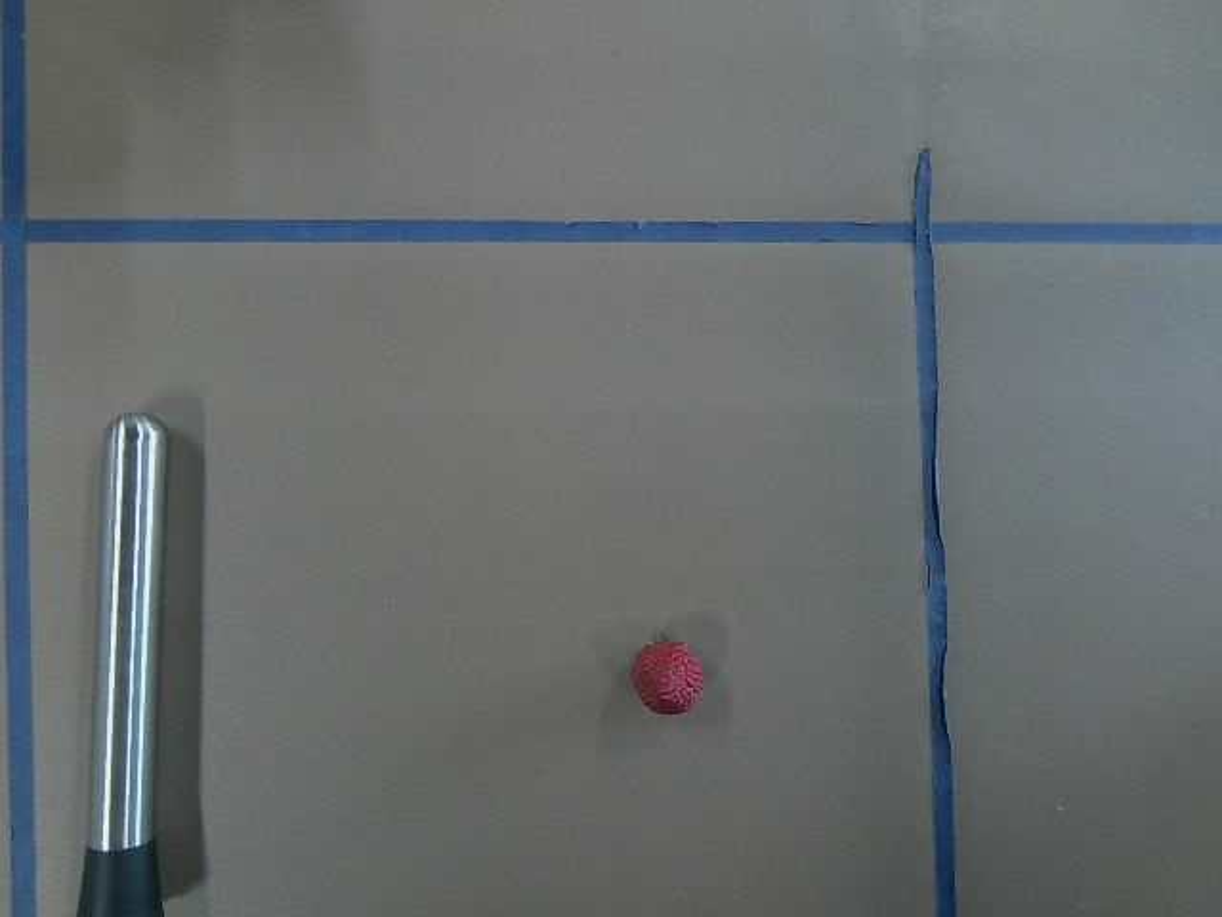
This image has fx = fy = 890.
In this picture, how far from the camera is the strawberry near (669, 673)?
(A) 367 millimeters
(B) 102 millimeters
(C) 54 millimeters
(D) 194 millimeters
(A)
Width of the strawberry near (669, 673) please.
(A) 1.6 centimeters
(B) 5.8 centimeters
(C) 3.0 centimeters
(C)
